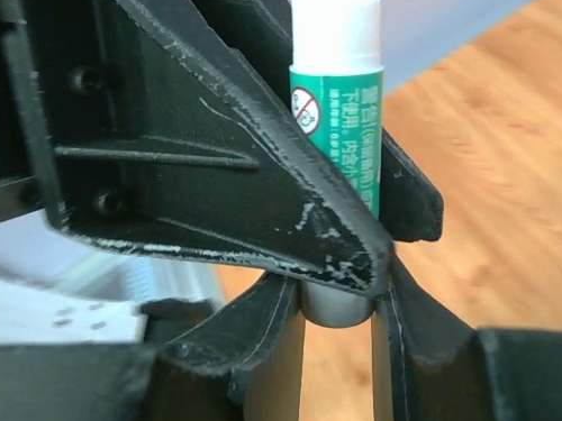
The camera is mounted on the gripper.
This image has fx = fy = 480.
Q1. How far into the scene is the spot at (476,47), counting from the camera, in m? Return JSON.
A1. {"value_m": 0.679}

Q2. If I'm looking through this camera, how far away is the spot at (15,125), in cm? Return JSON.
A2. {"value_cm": 12.2}

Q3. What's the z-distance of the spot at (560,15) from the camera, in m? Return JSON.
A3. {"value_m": 0.642}

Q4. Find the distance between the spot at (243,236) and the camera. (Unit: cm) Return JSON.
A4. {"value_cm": 11.2}

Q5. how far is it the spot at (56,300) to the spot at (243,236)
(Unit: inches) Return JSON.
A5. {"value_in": 15.5}

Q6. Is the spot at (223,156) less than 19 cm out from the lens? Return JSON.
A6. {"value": true}

